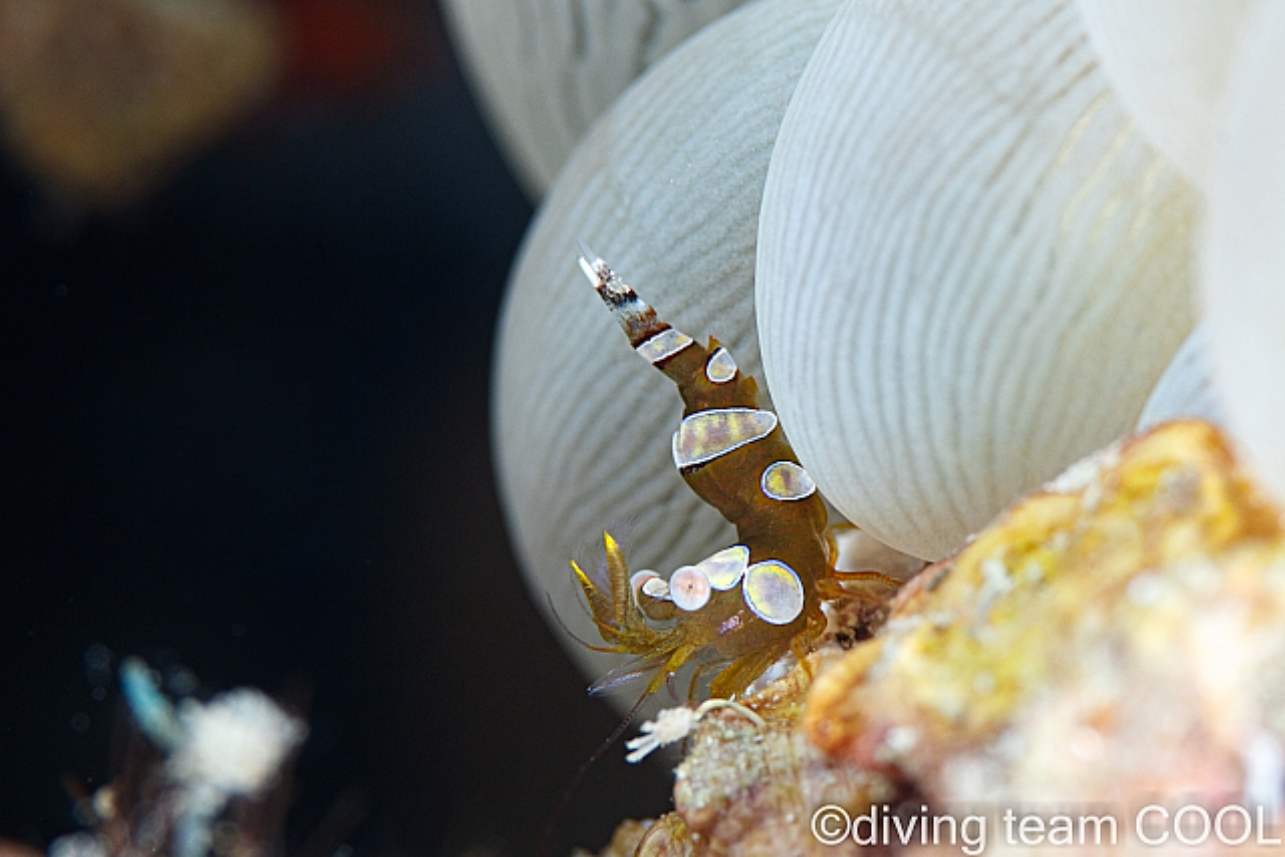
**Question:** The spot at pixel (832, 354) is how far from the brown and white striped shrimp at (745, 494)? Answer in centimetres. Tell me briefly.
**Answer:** Around 0.6 cm.

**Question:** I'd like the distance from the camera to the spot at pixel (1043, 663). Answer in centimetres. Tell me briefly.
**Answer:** 2.9 cm or so.

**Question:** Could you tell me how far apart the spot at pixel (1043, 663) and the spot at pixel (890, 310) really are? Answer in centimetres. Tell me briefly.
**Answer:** Best guess: 1.2 cm.

